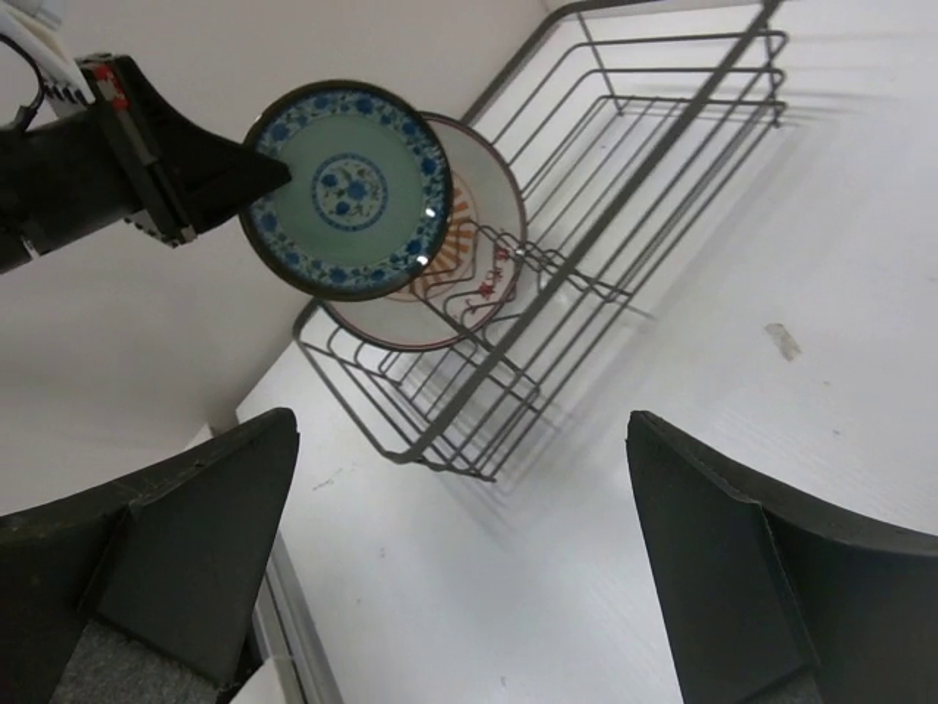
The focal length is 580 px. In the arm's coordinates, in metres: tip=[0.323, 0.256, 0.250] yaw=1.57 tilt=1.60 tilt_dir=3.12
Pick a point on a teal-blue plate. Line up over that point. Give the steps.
Teal-blue plate: at (353, 228)
Going straight down, the gripper lands at: (734, 636)
Offset right in the image ≈ -0.145 m
Offset up in the image ≈ 0.257 m
Image right, in the arm's axes = (cos(yaw), sin(yaw)) = (cos(1.57), sin(1.57)) = (0.001, 1.000)
Image up, in the arm's axes = (-sin(yaw), cos(yaw)) = (-1.000, 0.001)
Move = offset right × image right + offset up × image up = -0.145 × (0.001, 1.000) + 0.257 × (-1.000, 0.001) = (-0.257, -0.145) m
Target = tip + move = (0.323, 0.256) + (-0.257, -0.145) = (0.066, 0.111) m
Length of the move = √((-0.257)² + (-0.145)²) = 0.295 m
Already lined up (within 0.02 m)? 0.295 ≥ 0.02, so no
